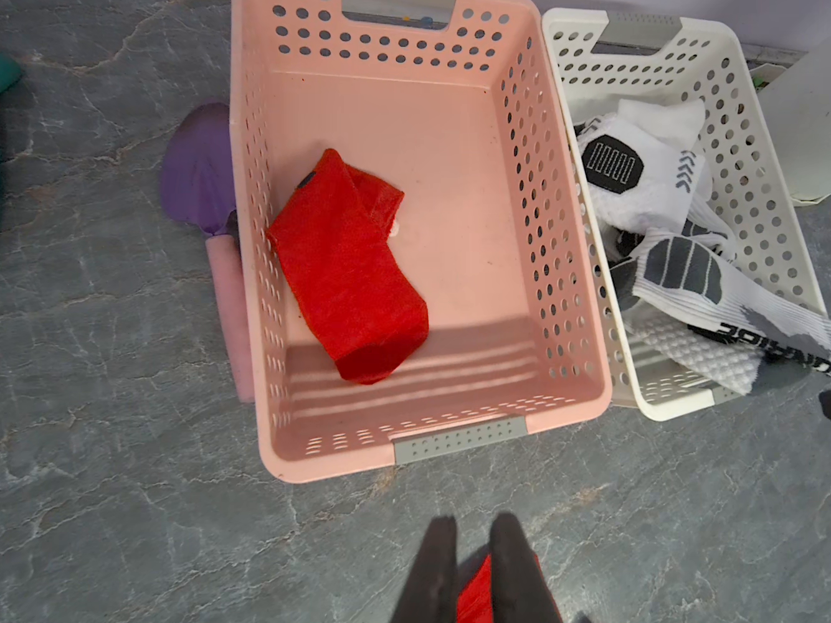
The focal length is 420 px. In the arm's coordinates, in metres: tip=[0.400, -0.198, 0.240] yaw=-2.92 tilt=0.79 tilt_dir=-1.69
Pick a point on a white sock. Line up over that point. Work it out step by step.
White sock: at (686, 281)
Going straight down, the gripper lands at: (381, 473)
Error right in the picture ≈ 0.208 m
Error up in the picture ≈ 0.117 m
Picture right, in the arm's axes = (cos(yaw), sin(yaw)) = (cos(-2.92), sin(-2.92)) = (-0.976, -0.220)
Picture up, in the arm's axes = (-sin(yaw), cos(yaw)) = (0.220, -0.976)
Move = error right × picture right + error up × picture up = 0.208 × (-0.976, -0.220) + 0.117 × (0.220, -0.976) = (-0.177, -0.160) m
Target = tip + move = (0.400, -0.198) + (-0.177, -0.160) = (0.223, -0.358) m
Distance to move = √((-0.177)² + (-0.160)²) = 0.239 m
Lined up before the move (within 0.02 m)? 0.239 ≥ 0.02, so no
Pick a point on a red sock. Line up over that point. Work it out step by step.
Red sock: at (362, 309)
Going straight down, the gripper lands at: (381, 473)
Error right in the picture ≈ -0.011 m
Error up in the picture ≈ 0.098 m
Picture right, in the arm's axes = (cos(yaw), sin(yaw)) = (cos(-2.92), sin(-2.92)) = (-0.976, -0.220)
Picture up, in the arm's axes = (-sin(yaw), cos(yaw)) = (0.220, -0.976)
Move = error right × picture right + error up × picture up = -0.011 × (-0.976, -0.220) + 0.098 × (0.220, -0.976) = (0.032, -0.093) m
Target = tip + move = (0.400, -0.198) + (0.032, -0.093) = (0.432, -0.291) m
Distance to move = √(0.032² + (-0.093)²) = 0.098 m
Lined up before the move (within 0.02 m)? 0.098 ≥ 0.02, so no
